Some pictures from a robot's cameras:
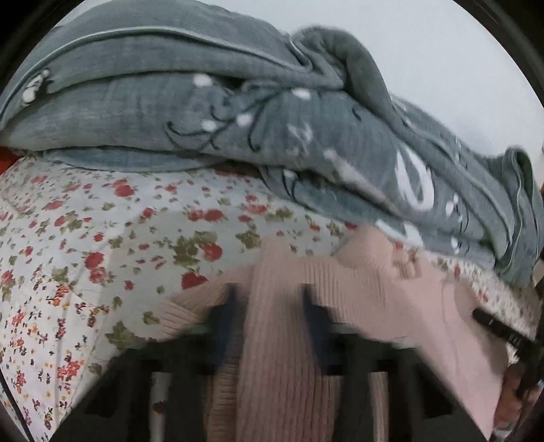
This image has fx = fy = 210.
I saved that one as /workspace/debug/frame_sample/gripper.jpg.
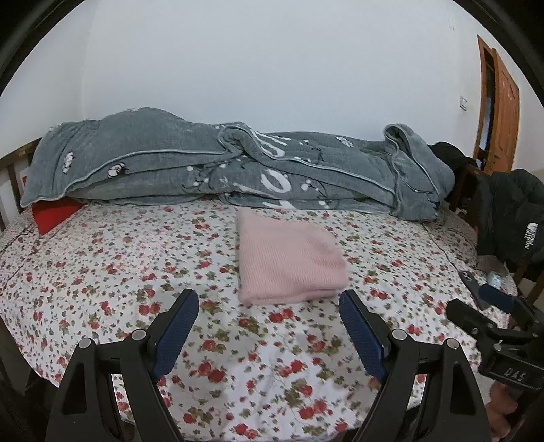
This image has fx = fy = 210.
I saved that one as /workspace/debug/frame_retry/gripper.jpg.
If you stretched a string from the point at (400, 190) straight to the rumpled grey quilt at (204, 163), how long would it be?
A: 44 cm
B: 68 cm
B
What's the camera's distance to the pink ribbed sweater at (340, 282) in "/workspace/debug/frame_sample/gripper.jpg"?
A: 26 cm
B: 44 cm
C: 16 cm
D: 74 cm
C
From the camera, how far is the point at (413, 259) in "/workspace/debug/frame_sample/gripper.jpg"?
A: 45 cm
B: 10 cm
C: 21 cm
C
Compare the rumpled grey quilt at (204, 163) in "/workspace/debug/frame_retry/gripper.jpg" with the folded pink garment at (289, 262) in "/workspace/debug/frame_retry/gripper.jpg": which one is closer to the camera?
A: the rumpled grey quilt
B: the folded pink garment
B
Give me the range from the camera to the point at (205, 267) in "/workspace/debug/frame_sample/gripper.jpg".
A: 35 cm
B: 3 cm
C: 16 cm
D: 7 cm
C
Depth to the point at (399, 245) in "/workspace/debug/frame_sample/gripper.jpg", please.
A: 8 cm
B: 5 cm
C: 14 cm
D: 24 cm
D
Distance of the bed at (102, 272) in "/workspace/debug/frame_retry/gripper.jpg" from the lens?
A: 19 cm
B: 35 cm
B
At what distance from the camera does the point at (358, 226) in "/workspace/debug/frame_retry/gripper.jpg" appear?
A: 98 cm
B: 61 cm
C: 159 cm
B
